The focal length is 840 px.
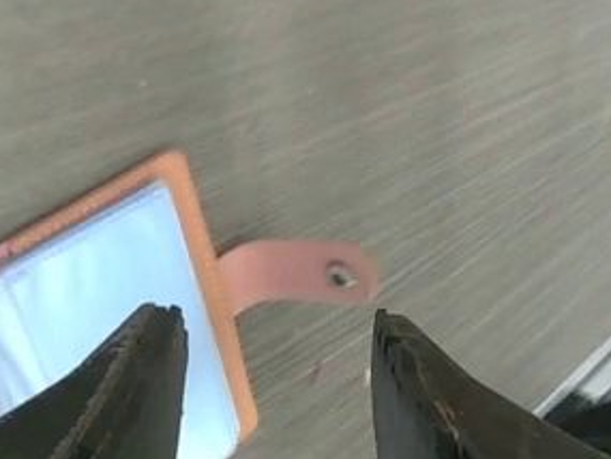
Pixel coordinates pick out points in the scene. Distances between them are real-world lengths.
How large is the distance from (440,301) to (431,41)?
11.4cm

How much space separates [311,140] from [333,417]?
11.0cm

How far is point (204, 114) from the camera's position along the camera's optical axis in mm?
246

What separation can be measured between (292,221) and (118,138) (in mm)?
78

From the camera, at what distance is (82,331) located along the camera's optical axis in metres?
0.220

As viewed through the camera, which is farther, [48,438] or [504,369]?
[504,369]

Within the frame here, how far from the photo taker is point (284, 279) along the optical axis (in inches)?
10.58

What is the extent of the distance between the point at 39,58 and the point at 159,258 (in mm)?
64

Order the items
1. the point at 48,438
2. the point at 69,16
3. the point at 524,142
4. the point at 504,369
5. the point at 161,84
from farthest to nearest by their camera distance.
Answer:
the point at 504,369, the point at 524,142, the point at 161,84, the point at 69,16, the point at 48,438

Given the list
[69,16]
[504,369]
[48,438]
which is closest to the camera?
[48,438]

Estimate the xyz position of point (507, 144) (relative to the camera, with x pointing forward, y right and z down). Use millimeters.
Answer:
(387, 92, -39)

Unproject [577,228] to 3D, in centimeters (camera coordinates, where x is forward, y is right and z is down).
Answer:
(46.8, 15.1, -0.1)

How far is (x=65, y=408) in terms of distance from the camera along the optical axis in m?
0.097

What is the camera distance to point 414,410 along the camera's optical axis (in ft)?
0.321

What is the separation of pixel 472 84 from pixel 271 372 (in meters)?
0.152

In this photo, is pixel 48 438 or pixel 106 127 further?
pixel 106 127

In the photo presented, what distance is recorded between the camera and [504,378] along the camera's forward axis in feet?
1.432

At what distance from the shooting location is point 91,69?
8.44 inches

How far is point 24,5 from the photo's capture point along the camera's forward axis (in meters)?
0.197

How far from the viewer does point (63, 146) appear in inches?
8.37

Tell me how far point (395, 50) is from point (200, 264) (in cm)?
11.5

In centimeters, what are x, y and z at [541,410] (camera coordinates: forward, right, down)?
(47.8, 13.3, 10.3)

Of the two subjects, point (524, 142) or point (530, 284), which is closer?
point (524, 142)
